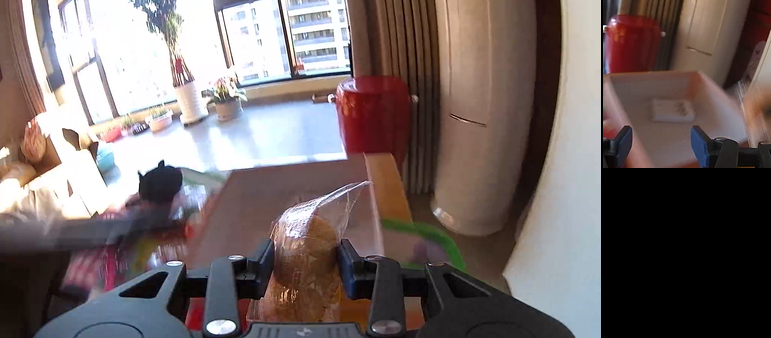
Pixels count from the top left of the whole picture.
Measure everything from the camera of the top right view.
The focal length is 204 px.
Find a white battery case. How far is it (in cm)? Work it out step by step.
Position in the image: (673, 109)
Edges: (651, 110), (694, 112)
Size in pixels = sqrt((694 - 651)**2 + (112 - 110)**2) = 43 px
Physical size ~ 7.9 cm
Distance from the camera = focal length * physical size / size in pixels = 204 * 7.9 / 43 = 37.5 cm
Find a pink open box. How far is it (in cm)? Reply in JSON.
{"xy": [717, 94], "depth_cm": 36.5}
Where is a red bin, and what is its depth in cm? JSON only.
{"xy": [631, 43], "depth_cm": 86.9}
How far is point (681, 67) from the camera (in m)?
1.062
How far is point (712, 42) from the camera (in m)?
0.926
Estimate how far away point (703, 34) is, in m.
0.924
